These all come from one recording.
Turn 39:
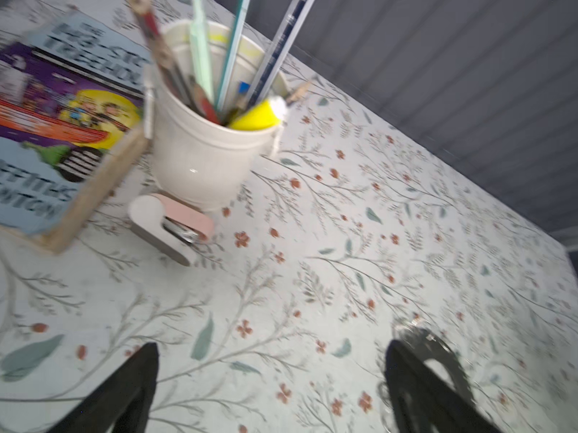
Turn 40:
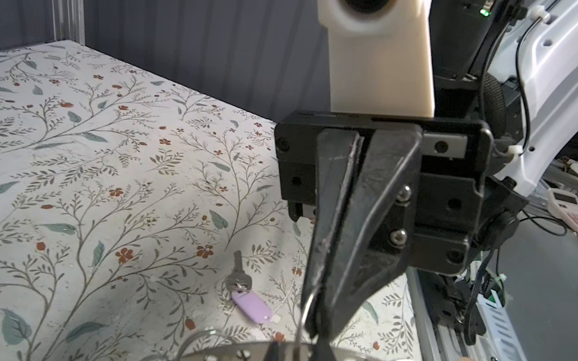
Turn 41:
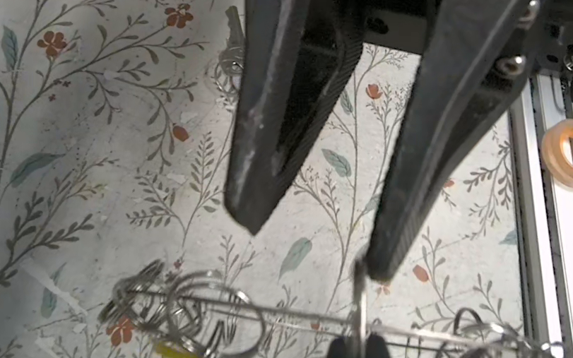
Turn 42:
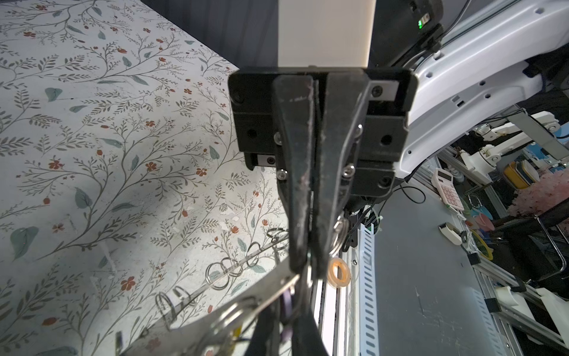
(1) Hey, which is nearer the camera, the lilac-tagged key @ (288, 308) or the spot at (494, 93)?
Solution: the lilac-tagged key @ (288, 308)
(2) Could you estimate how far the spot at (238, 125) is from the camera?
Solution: around 12.2 cm
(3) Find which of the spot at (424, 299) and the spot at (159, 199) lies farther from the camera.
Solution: the spot at (424, 299)
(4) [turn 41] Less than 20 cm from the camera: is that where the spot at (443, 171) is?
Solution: yes
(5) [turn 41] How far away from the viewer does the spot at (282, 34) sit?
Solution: around 10.8 cm
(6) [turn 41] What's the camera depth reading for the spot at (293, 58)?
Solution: around 11.4 cm
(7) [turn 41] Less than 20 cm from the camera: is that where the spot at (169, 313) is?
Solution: no
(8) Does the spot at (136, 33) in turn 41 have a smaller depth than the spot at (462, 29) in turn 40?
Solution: no
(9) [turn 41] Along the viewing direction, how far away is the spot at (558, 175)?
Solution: around 33.2 cm
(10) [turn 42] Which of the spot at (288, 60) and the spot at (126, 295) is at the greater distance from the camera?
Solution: the spot at (126, 295)
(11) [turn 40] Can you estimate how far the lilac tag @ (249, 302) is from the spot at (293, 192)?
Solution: around 15.9 cm
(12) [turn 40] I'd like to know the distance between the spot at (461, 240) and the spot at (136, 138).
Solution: around 44.3 cm
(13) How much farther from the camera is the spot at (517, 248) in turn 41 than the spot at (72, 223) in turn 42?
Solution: 7.6 cm
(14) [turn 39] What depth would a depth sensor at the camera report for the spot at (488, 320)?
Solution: around 40.8 cm
